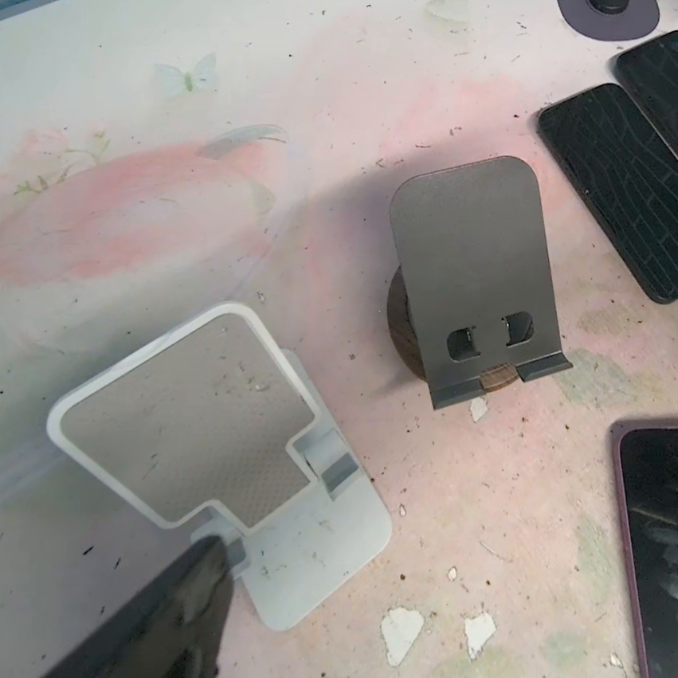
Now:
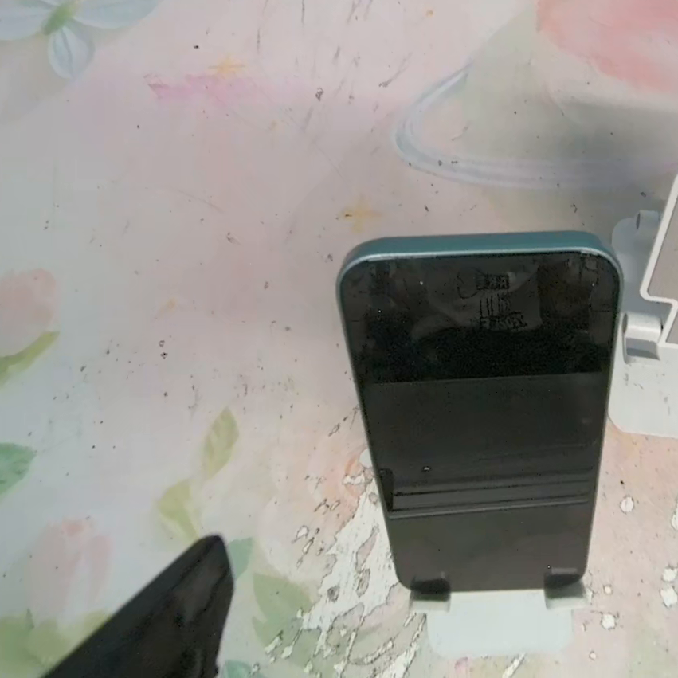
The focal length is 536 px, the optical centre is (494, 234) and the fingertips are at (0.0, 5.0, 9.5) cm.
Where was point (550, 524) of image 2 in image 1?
out of view
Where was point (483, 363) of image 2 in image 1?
out of view
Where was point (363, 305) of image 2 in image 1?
out of view
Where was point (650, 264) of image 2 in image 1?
[141, 505]
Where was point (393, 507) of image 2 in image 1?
out of view
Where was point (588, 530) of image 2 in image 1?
out of view
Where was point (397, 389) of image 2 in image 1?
out of view
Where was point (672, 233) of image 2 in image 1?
[121, 471]
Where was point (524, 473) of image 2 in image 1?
out of view
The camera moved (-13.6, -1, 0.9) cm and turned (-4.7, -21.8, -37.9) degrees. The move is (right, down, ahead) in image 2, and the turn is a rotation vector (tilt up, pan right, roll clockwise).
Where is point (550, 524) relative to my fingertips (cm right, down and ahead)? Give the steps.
In image 1: out of view, so can't triangulate
Depth ~ 18.2 cm
Right of the camera ~ 1.9 cm
Down from the camera ~ 9.2 cm
From the fingertips = (right, down, depth) - fingertips = (1.9, 9.2, 18.2) - (0.0, 5.0, 9.5) = (1.9, 4.2, 8.7) cm
Would the fingertips close on that exact spot? no
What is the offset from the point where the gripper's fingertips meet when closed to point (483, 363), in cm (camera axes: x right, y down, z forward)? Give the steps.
In image 1: out of view, so can't triangulate
Depth ~ 14.1 cm
Right of the camera ~ -0.3 cm
Down from the camera ~ 3.2 cm
From the fingertips = (right, down, depth) - fingertips = (-0.3, 3.2, 14.1) - (0.0, 5.0, 9.5) = (-0.3, -1.8, 4.6) cm
Would the fingertips close on that exact spot? no
